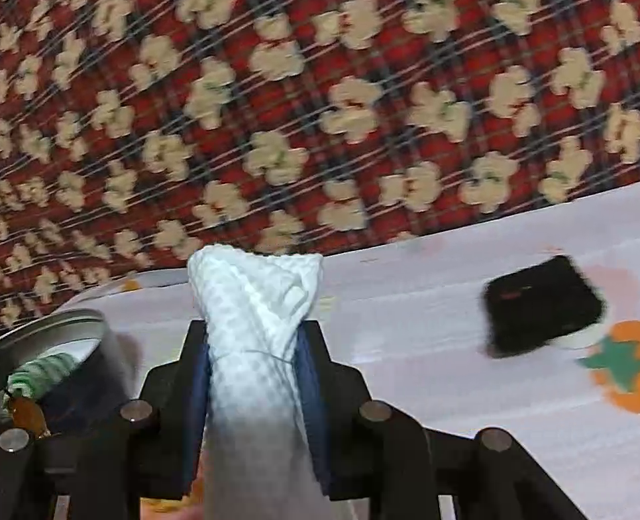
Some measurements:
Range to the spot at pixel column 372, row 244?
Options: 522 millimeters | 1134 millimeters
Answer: 522 millimeters
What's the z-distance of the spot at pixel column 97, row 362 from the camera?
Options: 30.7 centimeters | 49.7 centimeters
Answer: 30.7 centimeters
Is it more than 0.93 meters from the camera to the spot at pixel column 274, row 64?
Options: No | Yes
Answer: No
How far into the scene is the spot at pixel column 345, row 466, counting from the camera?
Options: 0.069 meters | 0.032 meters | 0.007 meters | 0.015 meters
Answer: 0.069 meters
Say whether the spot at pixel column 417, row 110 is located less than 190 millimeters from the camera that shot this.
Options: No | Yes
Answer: No
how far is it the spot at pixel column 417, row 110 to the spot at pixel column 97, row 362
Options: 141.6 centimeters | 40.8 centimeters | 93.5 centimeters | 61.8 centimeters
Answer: 40.8 centimeters
